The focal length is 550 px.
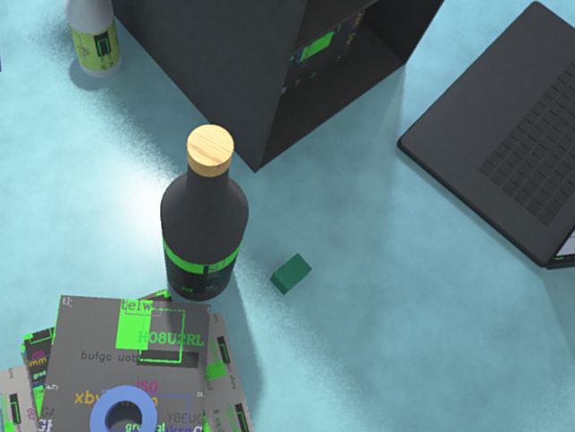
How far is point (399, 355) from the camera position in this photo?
63.9 centimetres

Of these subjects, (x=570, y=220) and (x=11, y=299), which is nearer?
(x=11, y=299)

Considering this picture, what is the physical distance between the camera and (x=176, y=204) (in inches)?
16.82

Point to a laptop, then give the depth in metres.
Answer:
(538, 142), 0.767 metres

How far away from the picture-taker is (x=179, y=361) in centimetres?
50.9

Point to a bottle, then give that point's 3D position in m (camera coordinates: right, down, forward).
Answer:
[203,218], at (-0.065, 0.002, 0.421)

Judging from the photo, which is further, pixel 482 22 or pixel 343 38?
pixel 482 22

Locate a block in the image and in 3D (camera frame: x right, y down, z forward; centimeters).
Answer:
(290, 274), at (0.3, 6.5, 62.1)

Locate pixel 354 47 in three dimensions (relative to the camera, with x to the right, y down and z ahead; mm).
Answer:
(93, -236, 780)

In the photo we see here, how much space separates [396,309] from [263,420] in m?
0.201

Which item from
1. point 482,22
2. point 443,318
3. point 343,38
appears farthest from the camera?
point 482,22

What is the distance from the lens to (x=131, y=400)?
47.2 centimetres

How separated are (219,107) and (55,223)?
0.772ft

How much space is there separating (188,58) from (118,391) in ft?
1.234

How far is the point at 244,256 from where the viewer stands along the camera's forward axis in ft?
2.130

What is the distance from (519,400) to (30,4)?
0.789 m

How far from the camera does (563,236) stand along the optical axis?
720 millimetres

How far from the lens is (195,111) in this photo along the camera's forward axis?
70.8 centimetres

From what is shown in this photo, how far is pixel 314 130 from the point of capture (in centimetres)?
72.8

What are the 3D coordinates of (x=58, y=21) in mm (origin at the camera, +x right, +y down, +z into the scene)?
(-308, -262, 722)
